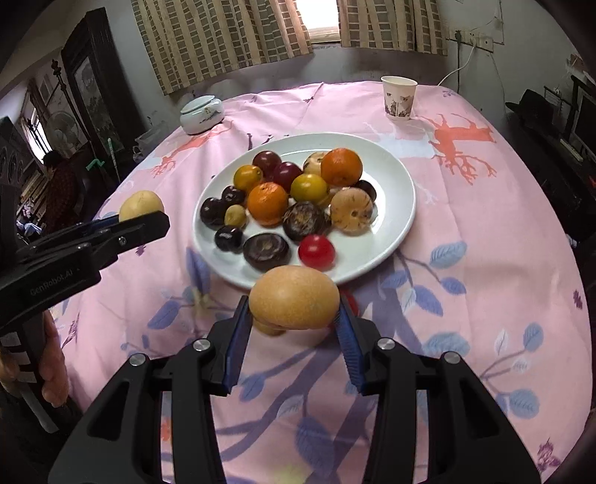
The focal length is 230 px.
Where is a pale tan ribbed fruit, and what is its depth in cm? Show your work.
Location: (351, 209)
Endpoints: (351, 187), (351, 235)
Size in pixels = 235 - 187 = 48 px
True size ≈ 4.5 cm
Distance from the camera = focal length · true size / size in pixels = 230 · 4.5 / 48 = 21.6 cm
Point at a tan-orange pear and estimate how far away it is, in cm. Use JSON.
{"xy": [294, 296], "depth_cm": 9.4}
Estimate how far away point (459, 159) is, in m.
0.260
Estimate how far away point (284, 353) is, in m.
0.172
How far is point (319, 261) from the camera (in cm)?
19.1
